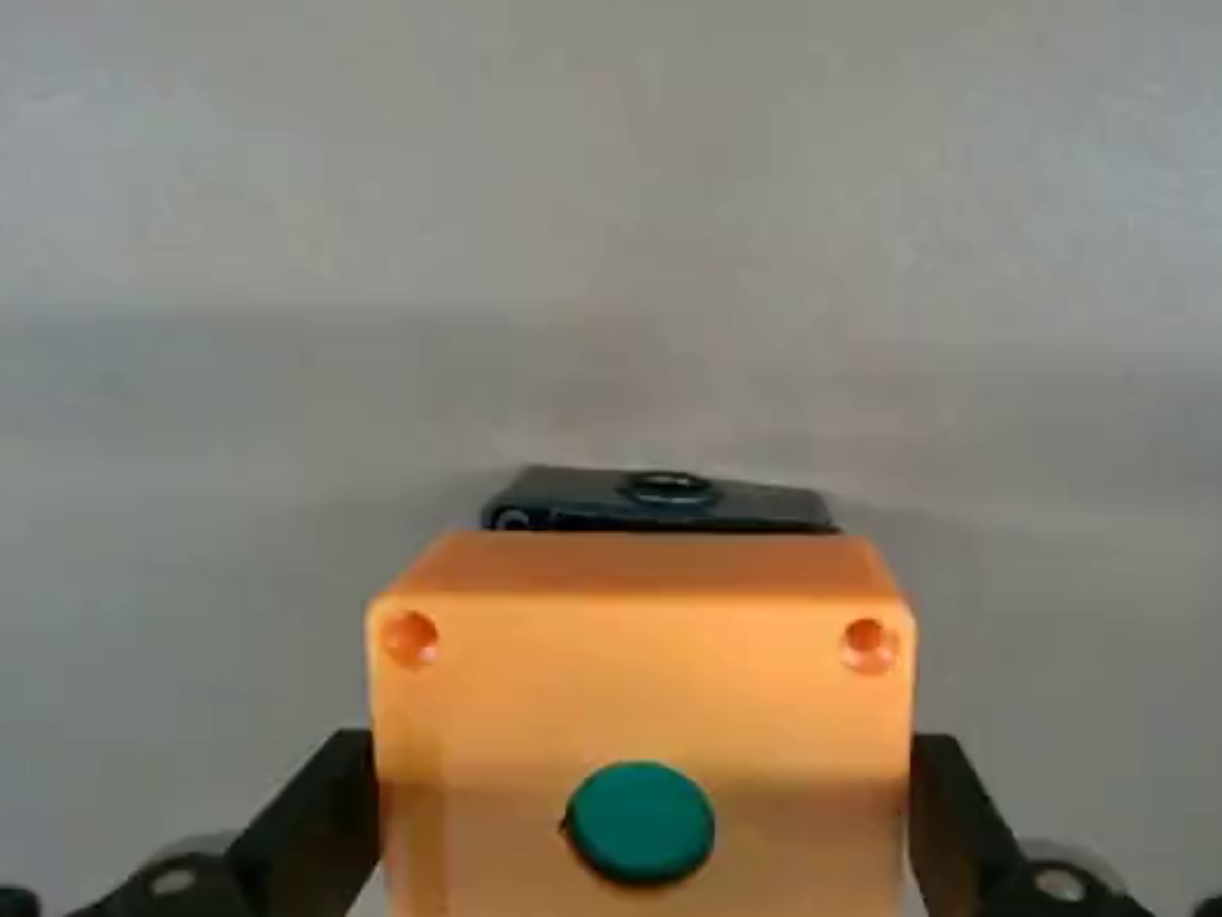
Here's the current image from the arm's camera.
Determine whether the green button is wider than 1 cm. Yes
what is distance of the orange button box to the camera
Answer in a sentence. The camera sees the orange button box at a depth of 12.6 cm.
What's the distance to the green button from the camera position? Answer in a sentence. In camera coordinates, the green button has a depth of 12.9 cm.
